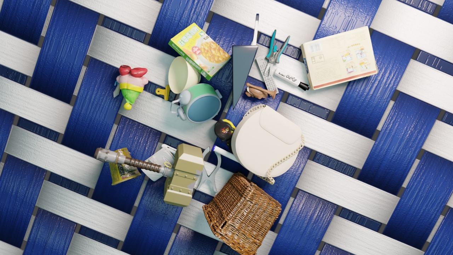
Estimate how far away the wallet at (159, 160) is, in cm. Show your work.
Endpoints: (146, 176), (174, 148)
Actual size: about 13.3 cm
Size in the image = sqrt((174 - 146)^2 + (176 - 148)^2) = 40 px
Focal length: about 320 px
Depth = focal length * actual size / size in the image = 320 * 13.3 / 40 = 106.4 cm
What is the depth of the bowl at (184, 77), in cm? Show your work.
Endpoints: (178, 56), (178, 93)
Actual size: about 12.1 cm
Size in the image = 93 - 56 = 37 px
Depth = focal length * actual size / size in the image = 320 * 12.1 / 37 = 104.6 cm
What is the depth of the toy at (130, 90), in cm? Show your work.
Endpoints: (127, 65), (127, 110)
Actual size: about 14.6 cm
Size in the image = 110 - 65 = 45 px
Depth = focal length * actual size / size in the image = 320 * 14.6 / 45 = 103.8 cm
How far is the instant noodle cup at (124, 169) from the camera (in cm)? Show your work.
Endpoints: (115, 150), (126, 180)
Actual size: about 11.0 cm
Size in the image = sqrt((126 - 115)^2 + (180 - 150)^2) = 32 px
Depth = focal length * actual size / size in the image = 320 * 11.0 / 32 = 110.0 cm
